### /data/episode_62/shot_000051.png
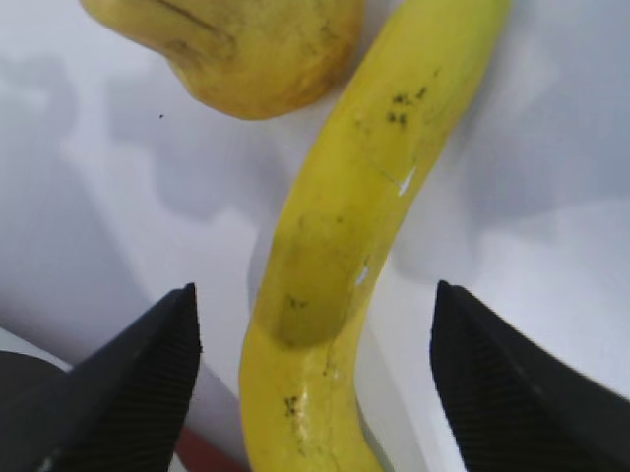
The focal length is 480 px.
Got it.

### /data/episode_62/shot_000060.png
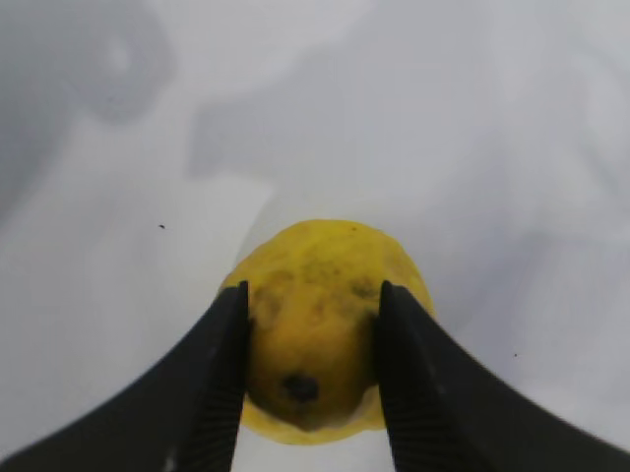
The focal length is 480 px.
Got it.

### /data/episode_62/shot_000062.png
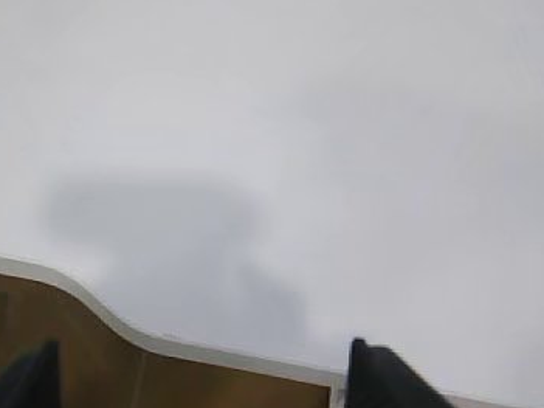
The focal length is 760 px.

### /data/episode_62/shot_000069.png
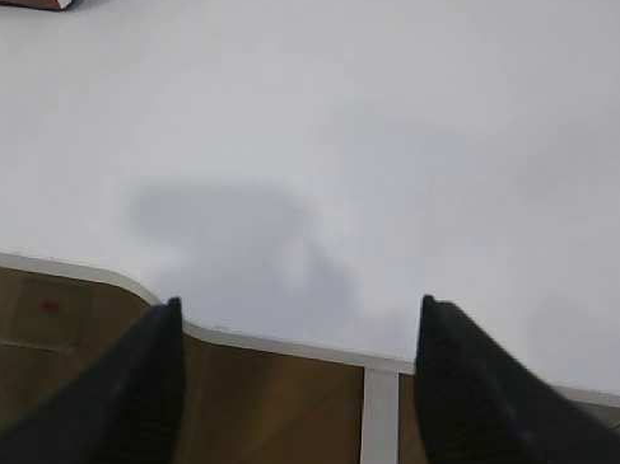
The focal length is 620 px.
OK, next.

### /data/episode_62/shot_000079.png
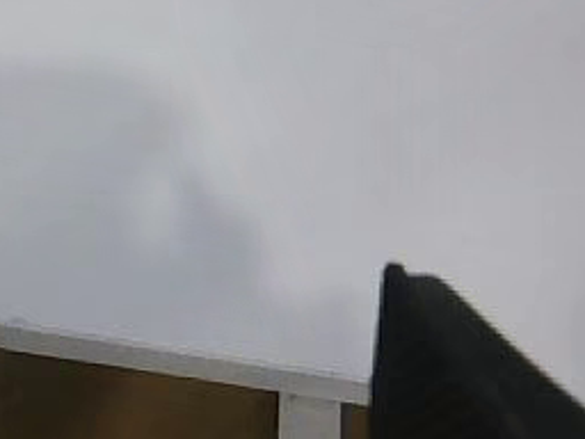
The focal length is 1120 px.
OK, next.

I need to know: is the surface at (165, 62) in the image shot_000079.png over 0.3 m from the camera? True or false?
True.

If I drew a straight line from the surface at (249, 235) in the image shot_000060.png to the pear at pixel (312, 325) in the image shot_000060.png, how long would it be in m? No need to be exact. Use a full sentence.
The surface at (249, 235) in the image shot_000060.png and the pear at pixel (312, 325) in the image shot_000060.png sit about 0.08 m from each other.

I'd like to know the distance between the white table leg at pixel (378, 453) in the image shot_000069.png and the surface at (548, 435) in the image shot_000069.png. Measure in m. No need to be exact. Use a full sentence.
The white table leg at pixel (378, 453) in the image shot_000069.png and the surface at (548, 435) in the image shot_000069.png are 1.15 m apart.

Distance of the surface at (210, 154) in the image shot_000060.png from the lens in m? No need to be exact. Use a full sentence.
The camera sees the surface at (210, 154) in the image shot_000060.png at a depth of 0.18 m.

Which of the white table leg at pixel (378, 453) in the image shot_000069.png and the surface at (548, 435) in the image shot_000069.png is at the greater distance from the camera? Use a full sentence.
For the white table leg at pixel (378, 453) in the image shot_000069.png versus the surface at (548, 435) in the image shot_000069.png, the deeper object is the white table leg at pixel (378, 453) in the image shot_000069.png.

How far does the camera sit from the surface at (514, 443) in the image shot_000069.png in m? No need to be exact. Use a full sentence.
Measured from the camera, the surface at (514, 443) in the image shot_000069.png is 0.07 m away.

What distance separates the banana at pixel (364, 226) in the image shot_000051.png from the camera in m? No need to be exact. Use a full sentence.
The estimated depth of the banana at pixel (364, 226) in the image shot_000051.png from the camera is 0.14 m.

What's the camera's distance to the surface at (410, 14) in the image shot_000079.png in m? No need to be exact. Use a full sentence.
From where the picture was taken, the surface at (410, 14) in the image shot_000079.png is about 0.44 m away.

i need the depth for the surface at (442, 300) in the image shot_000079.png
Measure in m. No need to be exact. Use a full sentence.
The surface at (442, 300) in the image shot_000079.png has a depth from the camera of 0.11 m.

